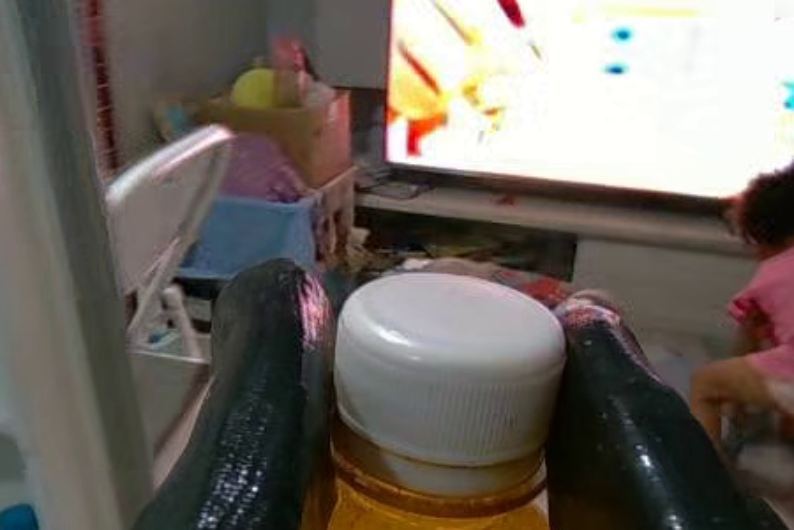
Is the white cap at pixel <447, 359> small enough across to fit a 50 mm opening?
A. No
B. Yes

B. Yes

